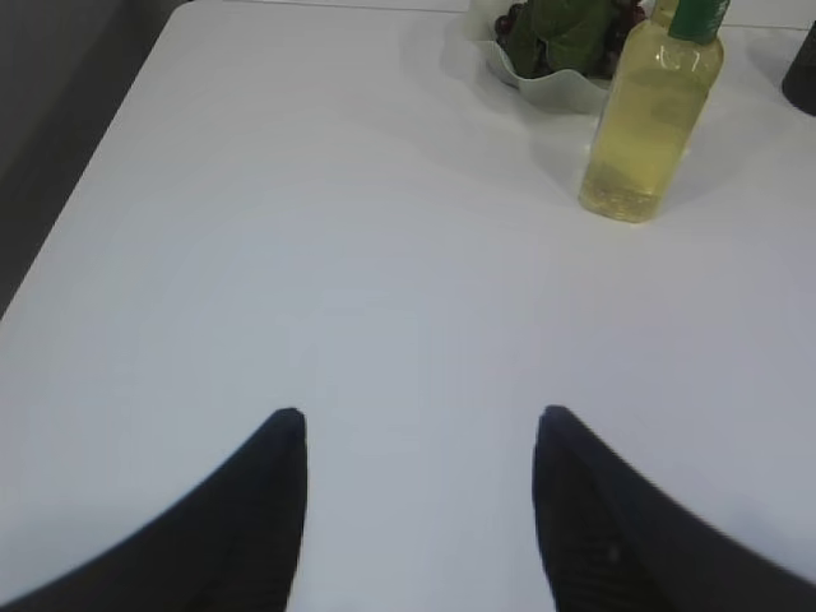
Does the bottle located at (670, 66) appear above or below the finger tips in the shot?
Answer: Above.
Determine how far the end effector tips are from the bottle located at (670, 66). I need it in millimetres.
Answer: About 358 millimeters.
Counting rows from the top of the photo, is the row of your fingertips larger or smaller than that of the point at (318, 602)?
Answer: Smaller.
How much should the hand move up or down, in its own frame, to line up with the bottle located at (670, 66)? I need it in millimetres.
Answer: Up: 58 millimeters.
